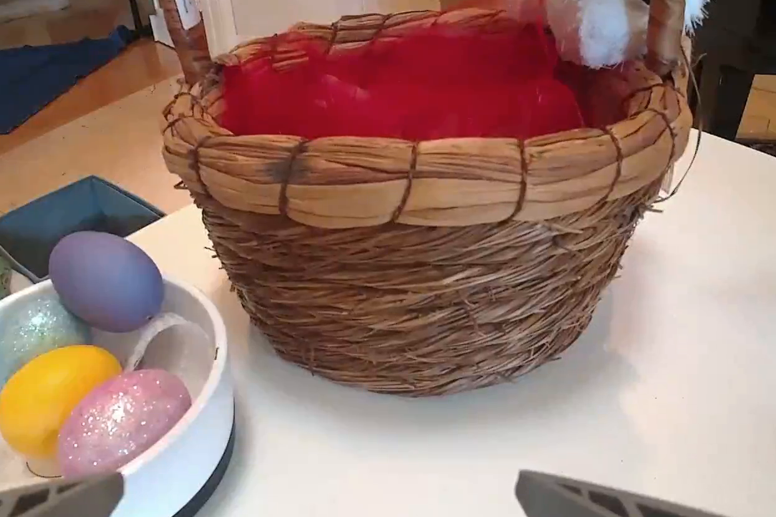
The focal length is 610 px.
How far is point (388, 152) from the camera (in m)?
0.20
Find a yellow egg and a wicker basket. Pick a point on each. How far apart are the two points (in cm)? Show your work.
Yellow egg: pixel (54, 380), depth ~ 23.6 cm
Wicker basket: pixel (420, 269), depth ~ 22.1 cm
Difference in the image plane ~ 14.9 cm
Depth difference = 23.6 - 22.1 = 1.5 cm
Straight-line distance = sqrt(difference in the image plane**2 + depth difference**2) = sqrt(14.9**2 + 1.5**2) = 15.0 cm
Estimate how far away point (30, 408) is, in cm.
23.0
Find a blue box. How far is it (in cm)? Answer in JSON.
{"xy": [93, 204], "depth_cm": 160.1}
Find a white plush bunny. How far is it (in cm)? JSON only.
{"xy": [597, 15], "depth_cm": 25.6}
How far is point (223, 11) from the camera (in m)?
3.29
